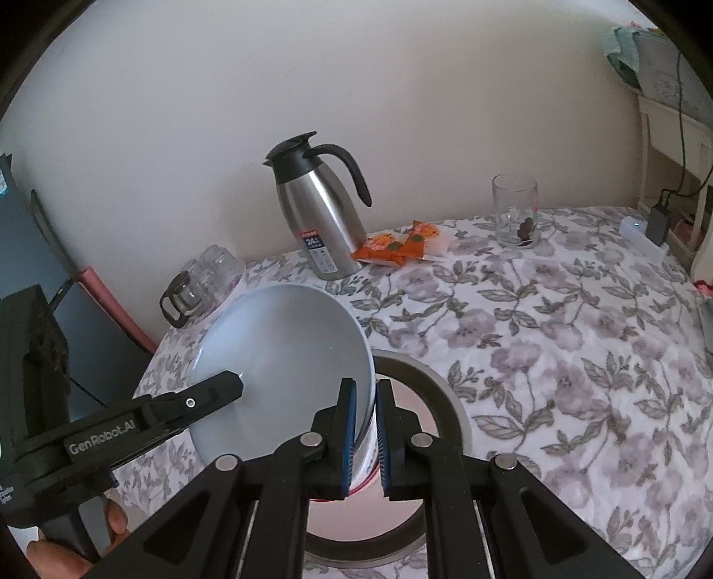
Hey, which is nearer the camera, the spot at pixel 485,116 or the spot at pixel 518,193? Answer: the spot at pixel 518,193
Let me know the depth of the spot at pixel 541,329. Measure in mm. Answer: 296 mm
Check whether the distance from the camera to the spot at pixel 182,447 exceeds 200 mm. Answer: yes
Need depth of the spot at pixel 303,138 from the camera. Measure in mm. Answer: 398 mm
Is it more than 310 mm from the camera to the spot at pixel 285,236? Answer: yes
